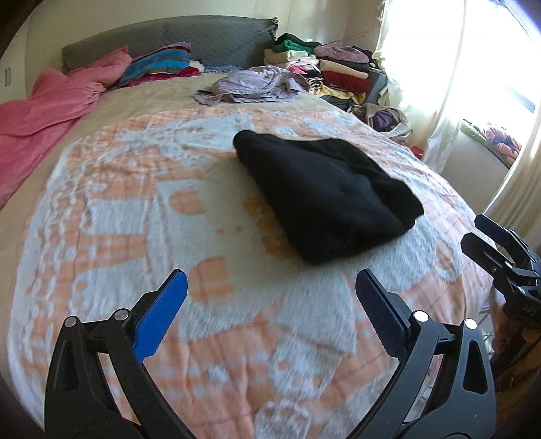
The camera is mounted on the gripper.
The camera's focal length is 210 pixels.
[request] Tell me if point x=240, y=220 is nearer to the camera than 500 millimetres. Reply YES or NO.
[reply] YES.
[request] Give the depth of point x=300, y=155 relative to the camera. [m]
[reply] 0.270
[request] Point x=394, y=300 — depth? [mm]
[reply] 74
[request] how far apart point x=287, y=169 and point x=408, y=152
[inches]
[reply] 20.8
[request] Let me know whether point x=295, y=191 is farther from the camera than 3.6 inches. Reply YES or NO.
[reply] YES.
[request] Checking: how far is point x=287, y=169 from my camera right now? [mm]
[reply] 230
